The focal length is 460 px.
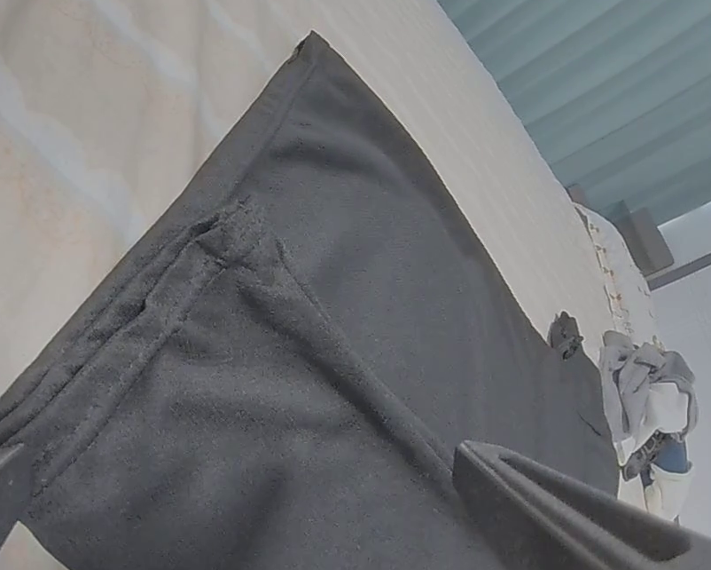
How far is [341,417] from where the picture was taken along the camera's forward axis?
18.0cm

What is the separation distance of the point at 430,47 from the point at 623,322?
3.158 feet

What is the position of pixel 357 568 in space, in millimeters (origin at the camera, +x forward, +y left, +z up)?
(162, -5, -105)

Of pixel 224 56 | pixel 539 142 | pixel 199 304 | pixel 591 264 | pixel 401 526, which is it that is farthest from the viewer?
pixel 539 142

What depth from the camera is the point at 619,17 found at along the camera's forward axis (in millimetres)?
1431

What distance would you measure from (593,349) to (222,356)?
726 mm

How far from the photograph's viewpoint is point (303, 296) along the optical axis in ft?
0.584

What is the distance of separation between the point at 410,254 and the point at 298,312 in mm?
126

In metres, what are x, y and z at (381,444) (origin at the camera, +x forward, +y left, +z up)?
(0.194, -0.012, -0.067)

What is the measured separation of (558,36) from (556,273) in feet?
4.206

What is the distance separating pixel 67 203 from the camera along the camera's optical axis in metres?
0.117

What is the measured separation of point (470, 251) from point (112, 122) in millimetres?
290

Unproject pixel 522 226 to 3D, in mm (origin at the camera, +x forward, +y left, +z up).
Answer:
(600, -219, 71)

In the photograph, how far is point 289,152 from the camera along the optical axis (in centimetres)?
21.5

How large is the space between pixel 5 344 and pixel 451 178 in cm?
39.2

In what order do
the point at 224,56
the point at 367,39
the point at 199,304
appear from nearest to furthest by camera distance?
the point at 199,304 → the point at 224,56 → the point at 367,39

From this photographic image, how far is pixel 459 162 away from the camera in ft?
1.550

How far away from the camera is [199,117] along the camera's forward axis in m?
0.178

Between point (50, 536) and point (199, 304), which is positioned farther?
point (199, 304)

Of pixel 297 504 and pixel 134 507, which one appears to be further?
pixel 297 504

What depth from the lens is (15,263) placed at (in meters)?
0.098

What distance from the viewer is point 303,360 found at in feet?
0.564

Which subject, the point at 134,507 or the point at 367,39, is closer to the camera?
the point at 134,507
